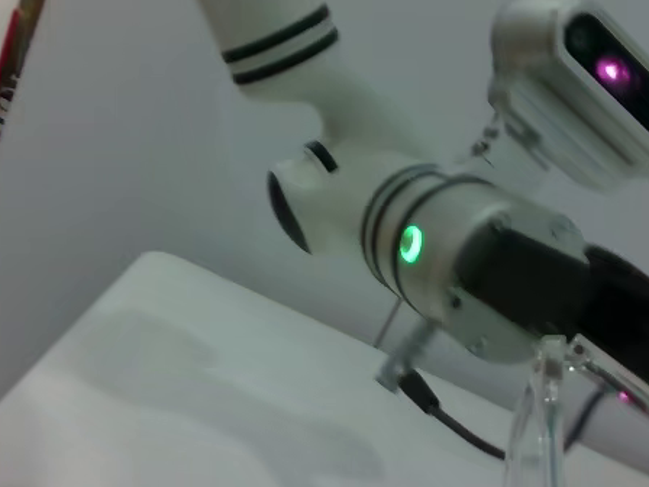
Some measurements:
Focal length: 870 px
Query: What distance is point x=135, y=190 from the camera at?
Result: 78.5 centimeters
Query: So how far away from us is point x=36, y=242 in this picture?
Result: 81.2 centimeters
Query: 93 centimeters — is point x=441, y=122 closer than that to the camera?
Result: yes
Query: Less than 100 centimeters between the lens and point x=248, y=113?
Result: yes
Query: Point x=625, y=412 is how far from the camera?
Result: 80.6 centimeters
Query: Report the depth value at point x=106, y=236.
Result: 80.2 centimeters
